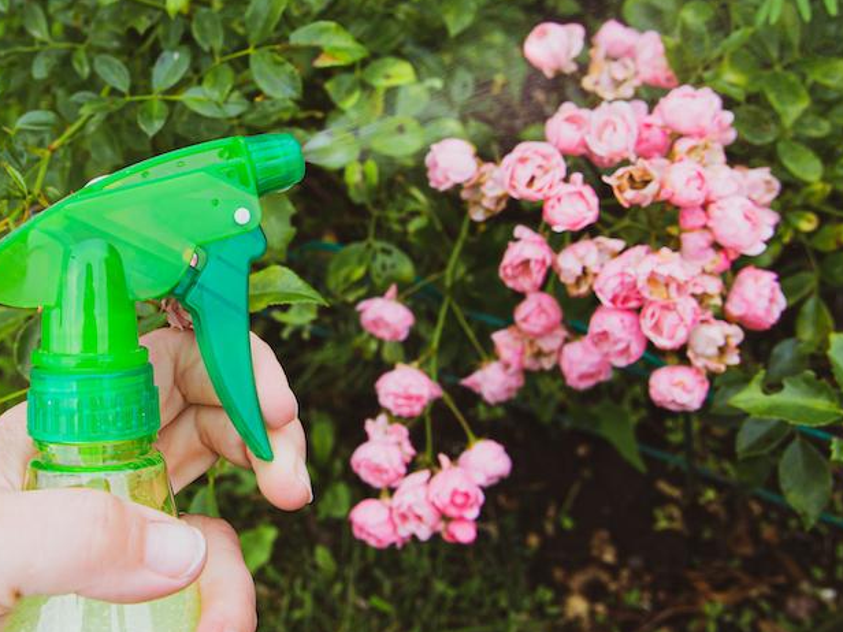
Q: i need the depth for the green leaf at pixel (791, 401)
A rough figure will do.
A: 47 cm
Q: Camera distance of the green spray nozzle at pixel (140, 263)? A rough figure will do.
A: 37 cm
Q: How far back from the lens is pixel (639, 270)? A rough figure will do.
A: 48 cm
Q: Tell me the distance from the viewpoint to pixel (487, 55). A rough figure will do.
A: 61 cm
Q: i need the depth for pixel (82, 561)
A rough figure will do.
A: 35 cm
Q: Quick one: depth of pixel (515, 99)? A rough figure will do.
A: 61 cm
Q: How far are the green leaf at pixel (791, 401) and the green spray nozzle at pixel (140, 263) from each other? A rough figure will do.
A: 23 cm
